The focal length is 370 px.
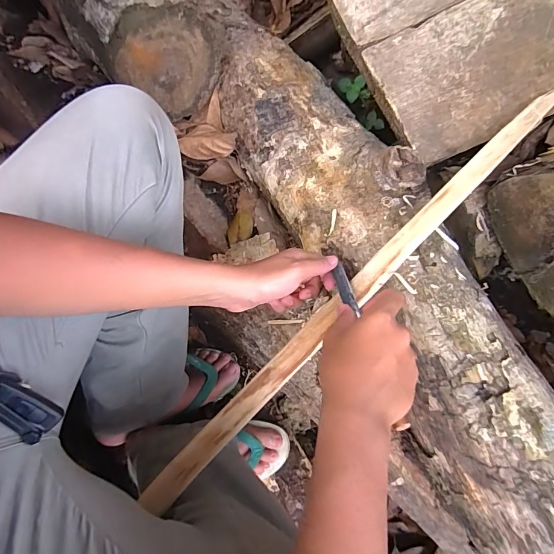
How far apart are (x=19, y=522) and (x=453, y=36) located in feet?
2.27

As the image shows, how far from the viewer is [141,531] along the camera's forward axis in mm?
337

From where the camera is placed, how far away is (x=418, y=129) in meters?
0.51

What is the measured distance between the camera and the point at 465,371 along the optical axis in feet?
1.40

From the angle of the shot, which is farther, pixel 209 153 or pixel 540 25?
pixel 209 153

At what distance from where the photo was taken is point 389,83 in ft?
1.60

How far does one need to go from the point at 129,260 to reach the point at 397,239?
304 millimetres

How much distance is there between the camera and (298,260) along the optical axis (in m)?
0.42

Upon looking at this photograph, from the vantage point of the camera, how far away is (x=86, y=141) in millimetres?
401

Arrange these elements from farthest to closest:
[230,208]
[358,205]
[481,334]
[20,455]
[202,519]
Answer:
[230,208]
[358,205]
[481,334]
[202,519]
[20,455]

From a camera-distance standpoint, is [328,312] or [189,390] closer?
[328,312]

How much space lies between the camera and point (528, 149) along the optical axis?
23.63 inches

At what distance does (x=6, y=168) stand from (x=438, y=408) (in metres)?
0.54

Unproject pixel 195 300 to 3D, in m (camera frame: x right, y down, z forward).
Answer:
(-0.086, 0.024, 0.391)

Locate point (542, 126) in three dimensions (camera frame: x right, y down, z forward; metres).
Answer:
(0.412, -0.235, 0.577)

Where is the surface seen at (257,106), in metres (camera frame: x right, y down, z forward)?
(-0.032, -0.284, 0.618)

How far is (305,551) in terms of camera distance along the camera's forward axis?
0.23 metres

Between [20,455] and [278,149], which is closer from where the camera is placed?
[20,455]

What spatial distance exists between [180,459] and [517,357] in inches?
16.10

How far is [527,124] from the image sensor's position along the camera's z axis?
462 mm

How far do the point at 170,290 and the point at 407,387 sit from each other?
0.783ft

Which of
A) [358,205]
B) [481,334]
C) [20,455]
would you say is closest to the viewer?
[20,455]

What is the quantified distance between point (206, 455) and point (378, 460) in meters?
0.23
